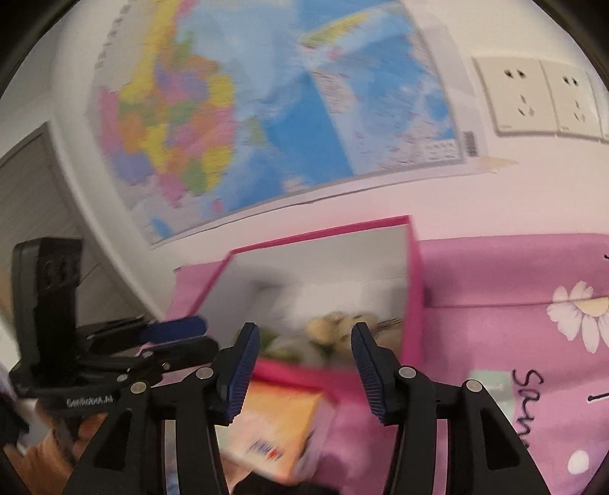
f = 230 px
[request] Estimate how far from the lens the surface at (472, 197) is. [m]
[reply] Around 0.213 m
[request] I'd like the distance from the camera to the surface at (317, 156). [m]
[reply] Around 0.271 m
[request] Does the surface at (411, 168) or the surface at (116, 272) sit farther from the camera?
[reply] The surface at (116, 272)
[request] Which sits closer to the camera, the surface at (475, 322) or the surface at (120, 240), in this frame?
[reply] The surface at (475, 322)
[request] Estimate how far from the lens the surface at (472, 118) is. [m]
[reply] Around 0.157 m
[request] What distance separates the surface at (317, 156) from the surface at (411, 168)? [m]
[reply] Around 0.117 m
